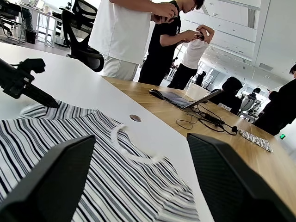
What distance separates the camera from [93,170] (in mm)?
239

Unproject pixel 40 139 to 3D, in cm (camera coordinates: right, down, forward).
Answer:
(-18.6, 3.3, 24.6)

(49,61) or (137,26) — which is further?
(137,26)

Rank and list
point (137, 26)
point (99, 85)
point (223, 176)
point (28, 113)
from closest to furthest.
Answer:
point (223, 176), point (28, 113), point (99, 85), point (137, 26)

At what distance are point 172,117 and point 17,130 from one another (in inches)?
20.54

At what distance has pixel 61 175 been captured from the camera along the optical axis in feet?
0.21

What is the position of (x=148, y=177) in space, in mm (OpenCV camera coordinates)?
(4, 108, 270)

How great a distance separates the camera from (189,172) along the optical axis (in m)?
0.33

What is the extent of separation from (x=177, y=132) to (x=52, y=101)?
38.0 cm

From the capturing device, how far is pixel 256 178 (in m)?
0.05

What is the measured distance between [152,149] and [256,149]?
2.104ft

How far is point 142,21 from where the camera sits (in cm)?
84.0

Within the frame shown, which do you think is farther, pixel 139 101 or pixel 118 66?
pixel 118 66

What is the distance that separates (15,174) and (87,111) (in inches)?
8.28

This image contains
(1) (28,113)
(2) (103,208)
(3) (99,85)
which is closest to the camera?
(2) (103,208)

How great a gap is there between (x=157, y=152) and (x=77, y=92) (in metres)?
0.33

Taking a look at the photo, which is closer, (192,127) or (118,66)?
(192,127)

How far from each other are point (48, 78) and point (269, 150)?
108.7 cm

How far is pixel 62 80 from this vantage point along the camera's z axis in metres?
0.49

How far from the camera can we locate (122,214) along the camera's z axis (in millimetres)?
198

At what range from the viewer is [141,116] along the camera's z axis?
1.615 ft

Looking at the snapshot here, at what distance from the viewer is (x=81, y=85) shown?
1.713ft

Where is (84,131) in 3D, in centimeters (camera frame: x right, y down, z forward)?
(-13.5, 2.3, 30.9)
